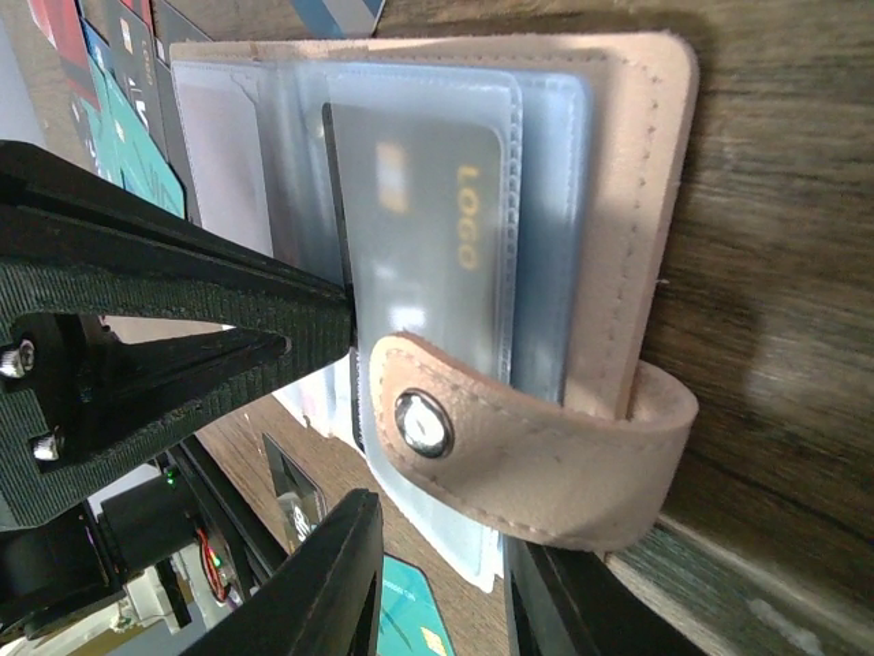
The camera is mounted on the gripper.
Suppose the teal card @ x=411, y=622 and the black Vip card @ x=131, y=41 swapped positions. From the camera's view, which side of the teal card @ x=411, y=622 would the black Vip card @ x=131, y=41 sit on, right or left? right
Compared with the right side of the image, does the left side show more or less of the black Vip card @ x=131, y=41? more
